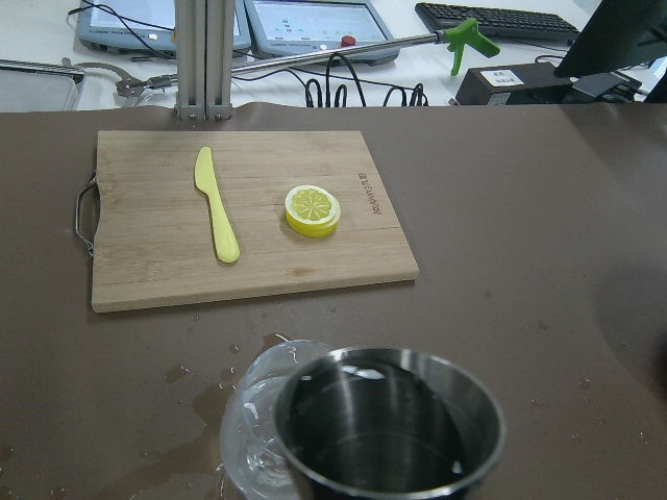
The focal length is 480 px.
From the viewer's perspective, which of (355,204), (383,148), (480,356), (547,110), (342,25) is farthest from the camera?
(342,25)

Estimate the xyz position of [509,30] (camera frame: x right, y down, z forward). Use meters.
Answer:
(0.430, -0.546, 1.189)

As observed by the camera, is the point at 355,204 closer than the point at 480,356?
No

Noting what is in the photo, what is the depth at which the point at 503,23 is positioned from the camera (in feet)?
3.927

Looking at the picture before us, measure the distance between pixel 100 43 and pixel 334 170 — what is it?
0.524m

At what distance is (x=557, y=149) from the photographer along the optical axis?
766 mm

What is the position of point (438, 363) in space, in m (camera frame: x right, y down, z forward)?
(0.055, 0.058, 0.255)

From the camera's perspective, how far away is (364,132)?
0.690m

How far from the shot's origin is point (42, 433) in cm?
37.5

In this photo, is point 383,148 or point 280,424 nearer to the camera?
point 280,424

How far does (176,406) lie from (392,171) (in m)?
0.401

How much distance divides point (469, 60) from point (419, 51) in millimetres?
115

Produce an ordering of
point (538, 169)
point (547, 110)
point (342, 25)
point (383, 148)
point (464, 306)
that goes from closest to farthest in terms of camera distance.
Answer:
point (464, 306) < point (383, 148) < point (538, 169) < point (547, 110) < point (342, 25)

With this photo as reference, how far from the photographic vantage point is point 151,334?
0.443 metres

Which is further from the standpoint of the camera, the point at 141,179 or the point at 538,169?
the point at 538,169

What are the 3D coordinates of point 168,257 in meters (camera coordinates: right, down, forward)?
(-0.163, 0.005, 0.476)

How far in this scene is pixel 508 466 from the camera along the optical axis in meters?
0.436

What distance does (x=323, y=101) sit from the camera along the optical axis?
0.828 m

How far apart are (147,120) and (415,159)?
356 millimetres

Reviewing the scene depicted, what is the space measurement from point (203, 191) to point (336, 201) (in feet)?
0.480

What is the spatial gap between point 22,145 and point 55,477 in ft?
1.231

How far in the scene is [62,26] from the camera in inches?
34.34

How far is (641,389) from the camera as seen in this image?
517 mm
